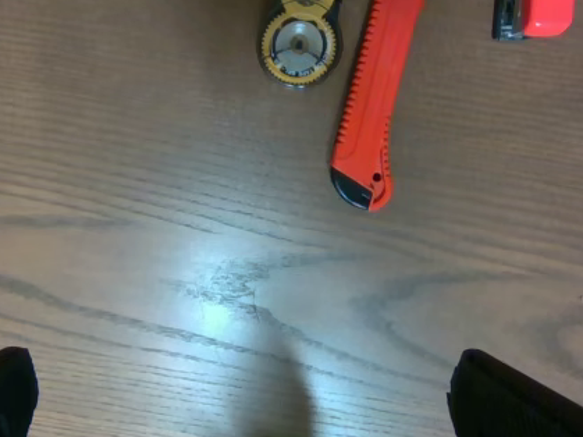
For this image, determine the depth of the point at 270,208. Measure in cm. 28.0 cm
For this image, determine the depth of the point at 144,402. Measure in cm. 30.5 cm
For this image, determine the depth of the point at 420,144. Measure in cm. 27.6 cm
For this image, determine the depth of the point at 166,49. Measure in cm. 25.5 cm
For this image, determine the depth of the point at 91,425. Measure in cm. 30.7 cm
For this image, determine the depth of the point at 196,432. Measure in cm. 31.2 cm
